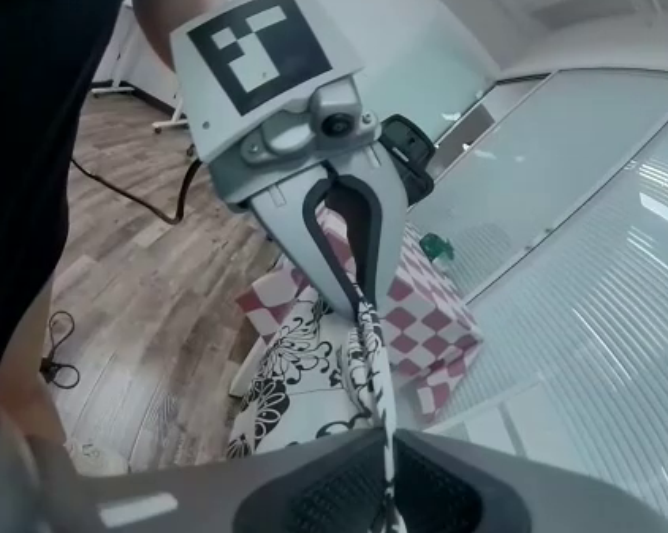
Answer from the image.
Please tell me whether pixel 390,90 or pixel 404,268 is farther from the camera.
Pixel 390,90.
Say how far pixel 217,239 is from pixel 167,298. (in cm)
58.1cm.
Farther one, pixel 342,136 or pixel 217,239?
Pixel 217,239.
